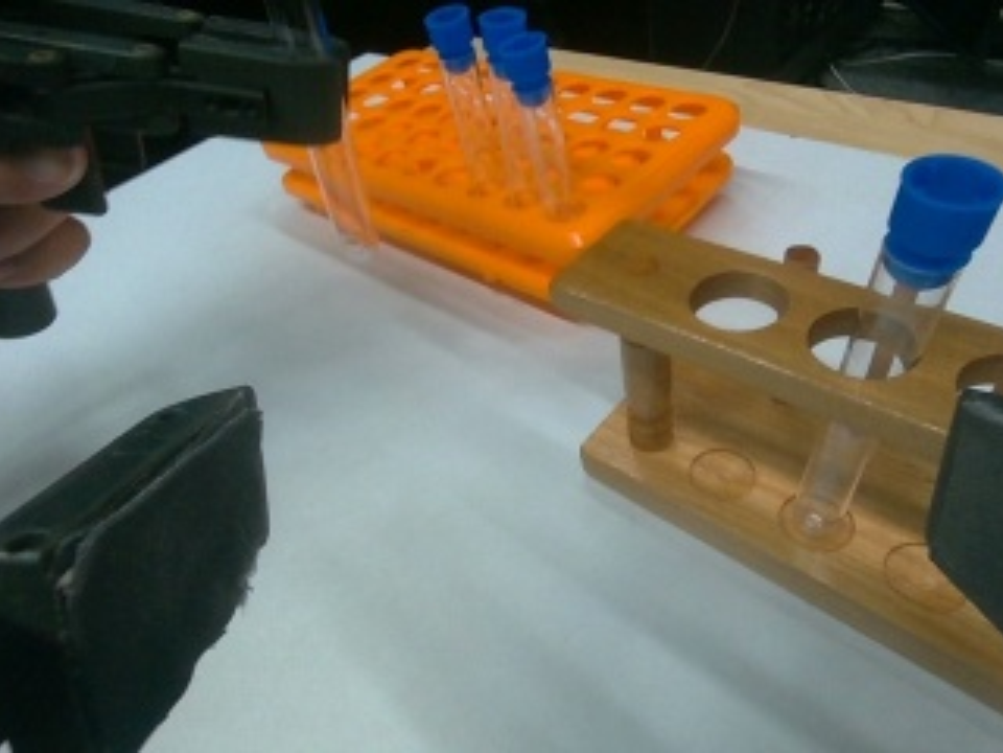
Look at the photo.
Which vertical direction in the frame gets the wooden tube rack near (700,447) over to the orange plastic rack near (650,133)?
1: down 2: up
2
Compared with the wooden tube rack near (700,447), is the blue cap near (954,186) down or up in the picture?
1: down 2: up
2
The blue cap near (954,186) is fixed. To meet it, should the orange plastic rack near (650,133) go farther from the camera or closer to the camera? Select one of those two.
1: closer 2: farther
1
Given that the orange plastic rack near (650,133) won't move, must the blue cap near (954,186) go left or right to reach it?
1: left 2: right
1
left or right: which way does the wooden tube rack near (700,447) go to reach the blue cap near (954,186)?
1: right 2: left
1
Is the blue cap near (954,186) wider than 4 cm in width?
1: Yes 2: No
2
